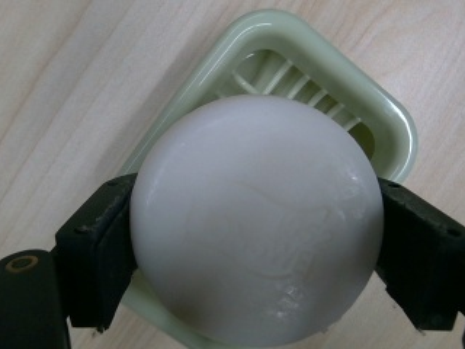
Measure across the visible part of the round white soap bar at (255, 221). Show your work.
True size ≈ 6.2 cm
Endpoints: (131, 221), (381, 221)
Apparent size = 381 - 131 = 250 px
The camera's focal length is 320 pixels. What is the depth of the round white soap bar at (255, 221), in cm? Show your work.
Depth = focal length × true size / apparent size = 320 × 6.2 / 250 = 7.9 cm
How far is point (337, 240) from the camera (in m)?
0.075
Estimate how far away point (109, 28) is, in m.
0.137
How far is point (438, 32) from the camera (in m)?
0.140
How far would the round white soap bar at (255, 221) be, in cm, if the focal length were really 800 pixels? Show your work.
Depth = focal length × true size / apparent size = 800 × 6.2 / 250 = 19.8 cm
